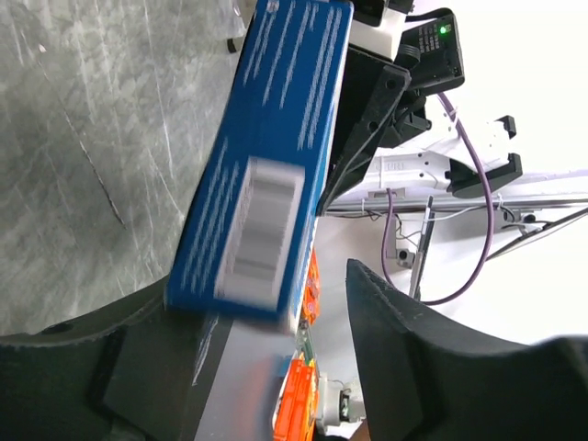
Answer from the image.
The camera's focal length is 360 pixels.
How far is the blue pack at 242,261 from the end effector fingertips? 2.3 inches
